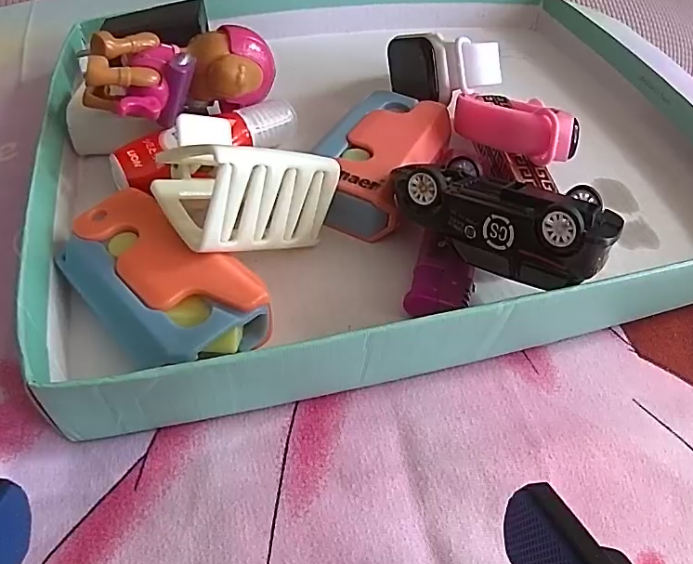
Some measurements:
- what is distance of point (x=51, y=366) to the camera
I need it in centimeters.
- Looks like 14 cm.
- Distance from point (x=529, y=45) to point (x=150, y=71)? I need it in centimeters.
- It comes to 24 cm.
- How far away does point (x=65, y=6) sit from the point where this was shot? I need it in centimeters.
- Approximately 35 cm.
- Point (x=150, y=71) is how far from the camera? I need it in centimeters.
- Somewhere near 18 cm.
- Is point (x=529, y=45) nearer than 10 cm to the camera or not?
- No.
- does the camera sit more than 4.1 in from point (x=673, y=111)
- Yes.
